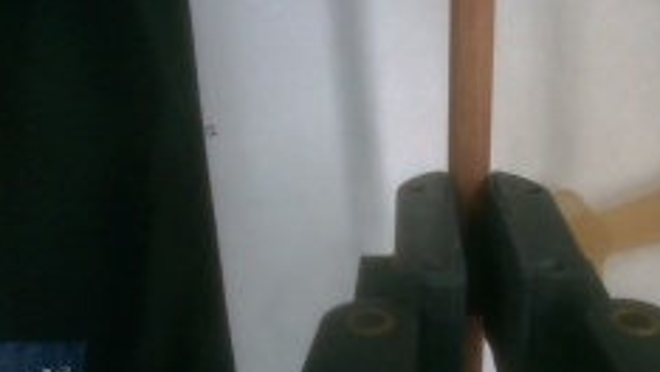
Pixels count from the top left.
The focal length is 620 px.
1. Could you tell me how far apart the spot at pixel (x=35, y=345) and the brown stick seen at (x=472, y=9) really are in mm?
160 millimeters
